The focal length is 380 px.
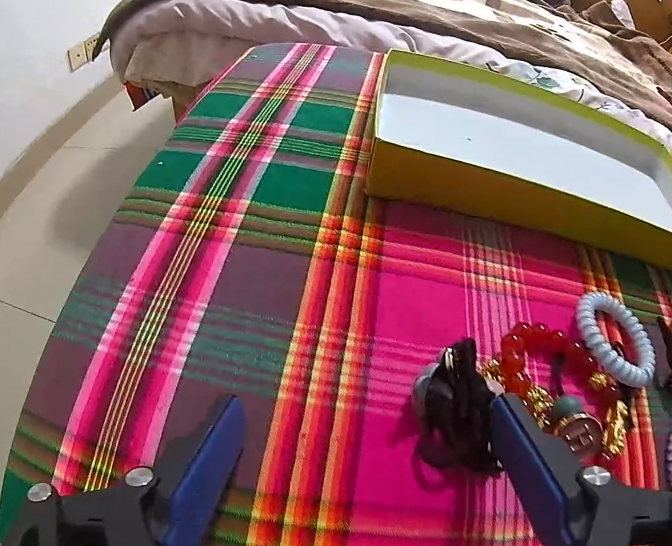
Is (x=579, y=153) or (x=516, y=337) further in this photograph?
(x=579, y=153)

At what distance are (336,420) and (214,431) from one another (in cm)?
4.8

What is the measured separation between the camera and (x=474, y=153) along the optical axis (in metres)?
0.23

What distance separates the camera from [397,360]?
0.14 meters

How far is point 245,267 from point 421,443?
100 mm

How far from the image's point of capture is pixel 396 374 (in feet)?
0.45

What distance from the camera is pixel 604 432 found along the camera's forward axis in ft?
0.40

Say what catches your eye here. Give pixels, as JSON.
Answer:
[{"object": "pale blue spiral hair tie", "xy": [616, 339]}]

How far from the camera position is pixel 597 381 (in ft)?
0.43

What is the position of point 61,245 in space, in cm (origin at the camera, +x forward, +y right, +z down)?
(79.4, -70.5, -8.1)

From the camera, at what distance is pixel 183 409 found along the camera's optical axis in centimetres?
12.1

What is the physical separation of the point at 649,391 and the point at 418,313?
0.424ft

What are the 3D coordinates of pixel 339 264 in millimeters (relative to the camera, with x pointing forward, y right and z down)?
(166, 2, -4)

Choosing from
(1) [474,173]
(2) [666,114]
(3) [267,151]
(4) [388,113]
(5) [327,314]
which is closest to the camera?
(5) [327,314]

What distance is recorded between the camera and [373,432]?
0.12 metres

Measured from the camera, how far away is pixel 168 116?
114.9 centimetres

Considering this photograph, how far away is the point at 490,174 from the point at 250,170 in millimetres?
125

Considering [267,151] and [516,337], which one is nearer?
[516,337]
